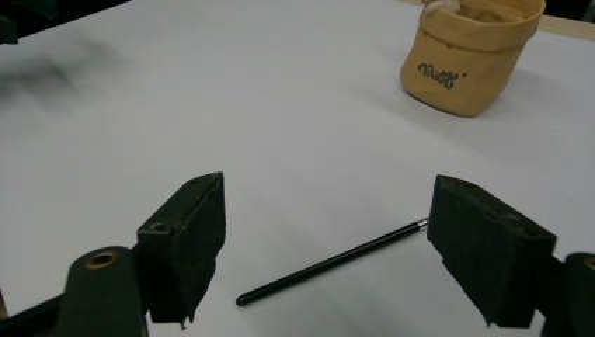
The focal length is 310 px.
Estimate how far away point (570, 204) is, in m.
0.184
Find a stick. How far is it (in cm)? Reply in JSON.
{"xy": [330, 264], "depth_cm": 17.5}
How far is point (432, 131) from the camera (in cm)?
23.9
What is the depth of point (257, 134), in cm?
26.2
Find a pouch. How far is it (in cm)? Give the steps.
Location: (468, 58)
Endpoints: (417, 33), (515, 62)
Apparent size = √((515 - 417)² + (62 - 33)²) = 102 px
Real size ≈ 7.1 cm
Distance = focal length × real size / apparent size = 310 × 7.1 / 102 = 21.6 cm
